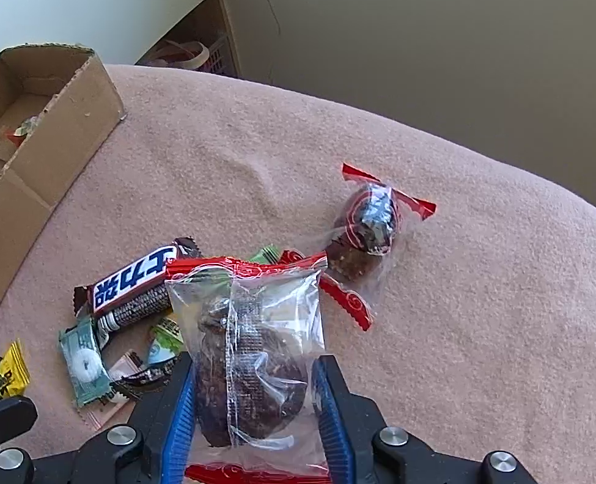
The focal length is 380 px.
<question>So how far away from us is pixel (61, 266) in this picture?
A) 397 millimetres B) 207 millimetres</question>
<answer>B</answer>
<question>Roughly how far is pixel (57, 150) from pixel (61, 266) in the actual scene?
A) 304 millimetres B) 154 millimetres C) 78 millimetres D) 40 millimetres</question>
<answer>C</answer>
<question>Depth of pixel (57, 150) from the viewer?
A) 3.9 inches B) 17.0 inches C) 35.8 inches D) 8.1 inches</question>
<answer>D</answer>
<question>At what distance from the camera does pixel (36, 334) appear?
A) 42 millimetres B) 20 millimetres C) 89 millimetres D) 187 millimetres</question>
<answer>D</answer>
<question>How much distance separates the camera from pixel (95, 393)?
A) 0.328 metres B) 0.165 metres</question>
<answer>B</answer>
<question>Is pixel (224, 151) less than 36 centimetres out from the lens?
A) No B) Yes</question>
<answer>B</answer>
